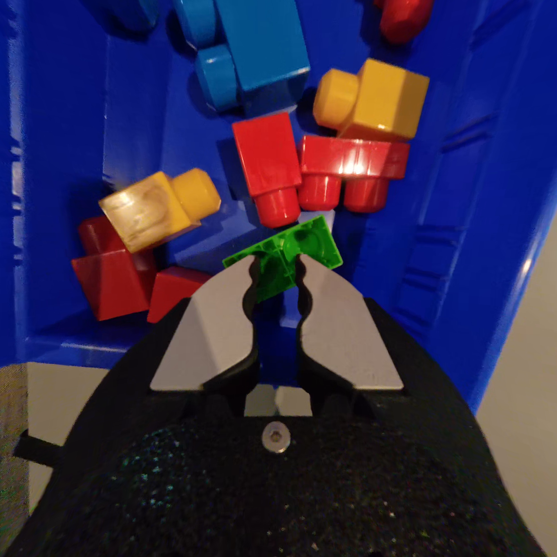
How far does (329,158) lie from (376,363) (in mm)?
114

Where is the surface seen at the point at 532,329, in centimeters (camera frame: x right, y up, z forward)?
(23.3, -4.7, 21.4)

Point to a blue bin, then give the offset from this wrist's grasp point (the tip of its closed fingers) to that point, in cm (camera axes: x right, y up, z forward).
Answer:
[437,211], offset (8.1, 2.5, -2.5)

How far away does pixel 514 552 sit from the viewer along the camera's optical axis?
0.039 metres

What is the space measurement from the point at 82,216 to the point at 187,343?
0.122 meters

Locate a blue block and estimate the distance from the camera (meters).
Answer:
[262,48], 0.118 meters

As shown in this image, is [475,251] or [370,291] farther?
[370,291]

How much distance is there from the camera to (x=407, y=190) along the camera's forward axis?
0.139 m

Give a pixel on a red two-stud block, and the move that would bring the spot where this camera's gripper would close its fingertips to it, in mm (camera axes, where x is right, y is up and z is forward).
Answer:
[352,159], offset (43, 59, -8)

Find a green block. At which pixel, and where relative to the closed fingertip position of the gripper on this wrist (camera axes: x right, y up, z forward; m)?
(310,244), offset (0.019, 0.011, -0.004)

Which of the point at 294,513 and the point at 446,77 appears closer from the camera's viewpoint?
the point at 294,513

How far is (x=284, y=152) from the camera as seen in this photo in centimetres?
13.1

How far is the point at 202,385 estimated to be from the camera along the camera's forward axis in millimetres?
63

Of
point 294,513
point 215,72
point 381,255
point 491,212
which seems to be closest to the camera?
point 294,513

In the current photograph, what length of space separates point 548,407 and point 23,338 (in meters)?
0.429

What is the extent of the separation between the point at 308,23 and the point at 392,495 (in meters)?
0.223

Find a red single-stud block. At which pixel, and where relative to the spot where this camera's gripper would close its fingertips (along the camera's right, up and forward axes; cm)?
(267,156), offset (-0.6, 5.8, -1.4)

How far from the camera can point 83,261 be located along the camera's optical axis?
0.130m

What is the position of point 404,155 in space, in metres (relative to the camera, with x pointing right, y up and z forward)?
(0.074, 0.073, 0.138)

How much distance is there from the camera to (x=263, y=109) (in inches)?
5.77

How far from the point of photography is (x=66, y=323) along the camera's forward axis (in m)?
0.135

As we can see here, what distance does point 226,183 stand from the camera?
0.160 metres
